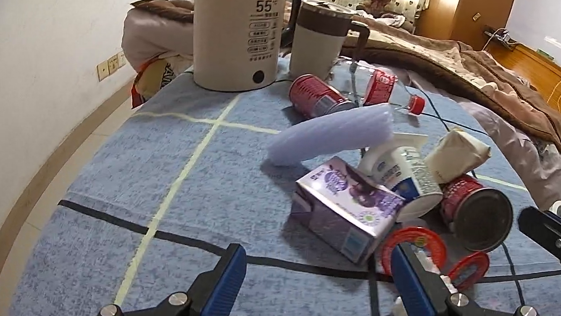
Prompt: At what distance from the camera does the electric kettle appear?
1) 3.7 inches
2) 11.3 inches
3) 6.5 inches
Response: 2) 11.3 inches

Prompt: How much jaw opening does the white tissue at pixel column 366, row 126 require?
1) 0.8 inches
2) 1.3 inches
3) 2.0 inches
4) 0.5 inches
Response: 2) 1.3 inches

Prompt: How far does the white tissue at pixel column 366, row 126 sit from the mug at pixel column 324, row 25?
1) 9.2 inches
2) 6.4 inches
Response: 1) 9.2 inches

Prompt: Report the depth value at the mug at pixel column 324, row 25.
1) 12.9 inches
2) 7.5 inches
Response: 1) 12.9 inches

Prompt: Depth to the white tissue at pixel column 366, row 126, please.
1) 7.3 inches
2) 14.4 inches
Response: 1) 7.3 inches

